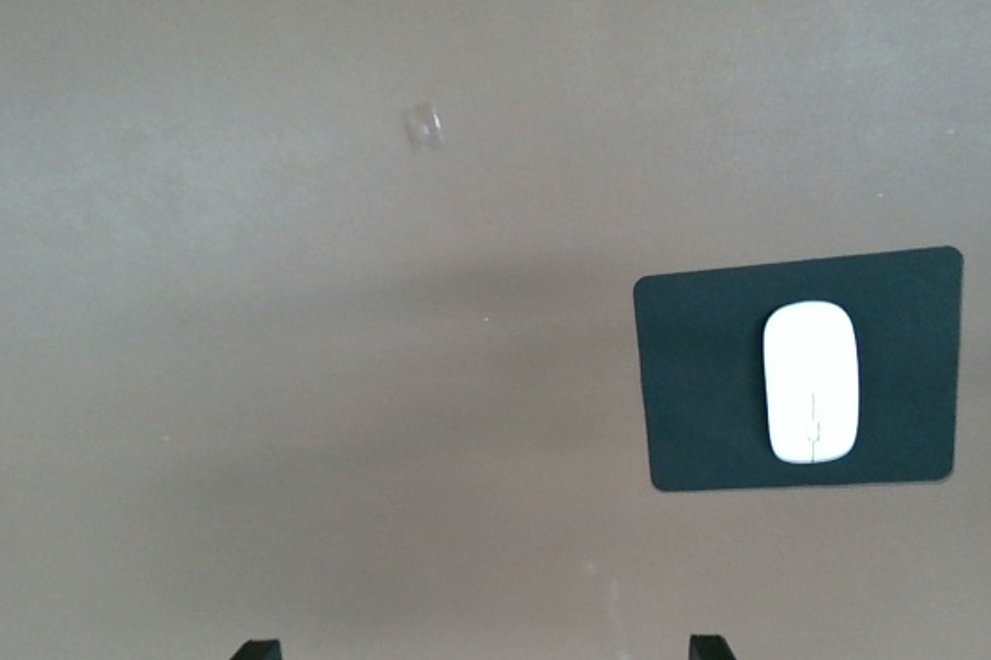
Whats the length of the mouse at 807,337
Answer in centimeters. No need to be exact.
close to 11cm
i need the depth for the mouse at 807,337
Answer in centimeters. No need to be exact.
Its depth is about 46cm.
Give me the width of the mouse at 807,337, please. Answer in centimeters. No need to be exact.
It's about 6cm across.
